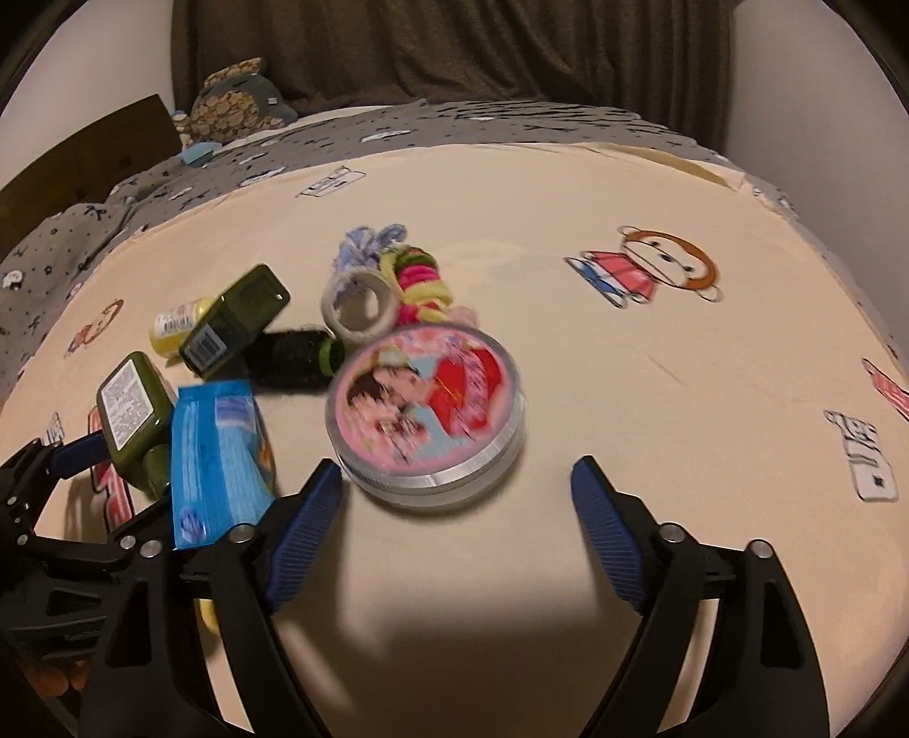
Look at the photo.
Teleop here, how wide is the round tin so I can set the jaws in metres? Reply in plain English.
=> A gripper closing on the round tin needs an opening of about 0.065m.
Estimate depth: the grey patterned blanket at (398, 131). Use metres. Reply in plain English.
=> The estimated depth of the grey patterned blanket from the camera is 0.512m.
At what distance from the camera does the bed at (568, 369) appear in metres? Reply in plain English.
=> The camera sees the bed at a depth of 0.148m.
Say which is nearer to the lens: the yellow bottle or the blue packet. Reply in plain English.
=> When the yellow bottle and the blue packet are compared by distance to the camera, the closer is the blue packet.
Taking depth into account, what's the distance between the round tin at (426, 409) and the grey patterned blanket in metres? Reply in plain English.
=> The Euclidean distance from the round tin to the grey patterned blanket measures 0.607m.
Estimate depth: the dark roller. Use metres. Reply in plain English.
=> The estimated depth of the dark roller from the camera is 0.143m.
